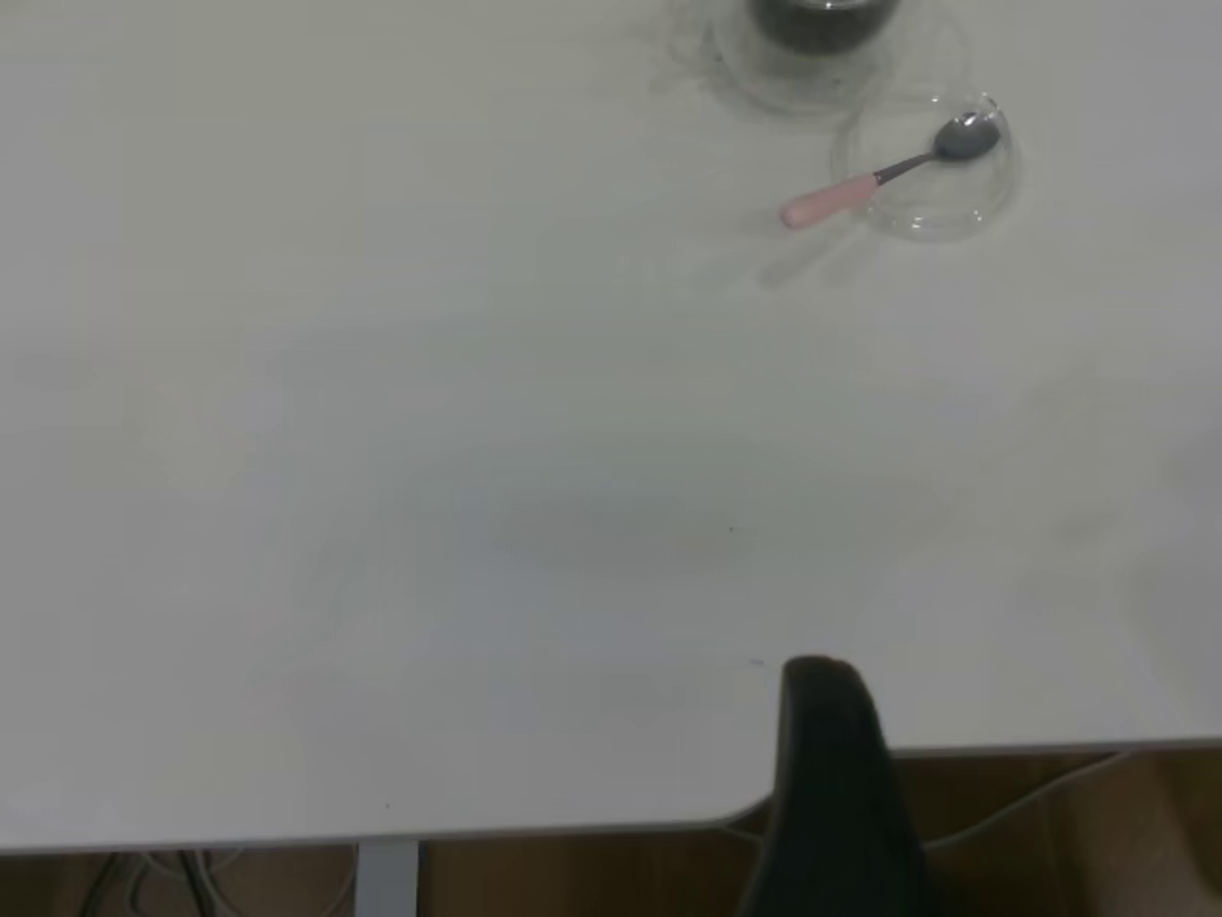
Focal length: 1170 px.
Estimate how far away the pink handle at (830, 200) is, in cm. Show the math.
Real size: about 4.9 cm
Edges: (784, 219), (878, 182)
Apparent size = sqrt((878 - 784)^2 + (219 - 182)^2) = 101 px
Distance = focal length * real size / apparent size = 1170 * 4.9 / 101 = 56.8 cm
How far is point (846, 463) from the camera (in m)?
0.509
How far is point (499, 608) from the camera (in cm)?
48.3
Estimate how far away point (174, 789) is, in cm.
45.4
